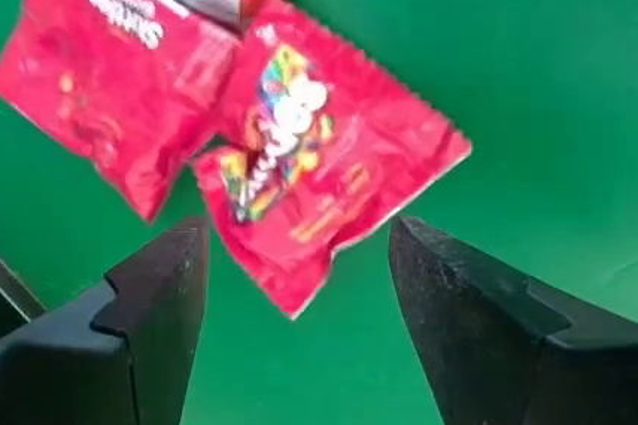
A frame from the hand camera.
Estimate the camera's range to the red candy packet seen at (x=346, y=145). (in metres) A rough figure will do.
0.14 metres
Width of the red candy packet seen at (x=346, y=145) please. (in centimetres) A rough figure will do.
7 centimetres
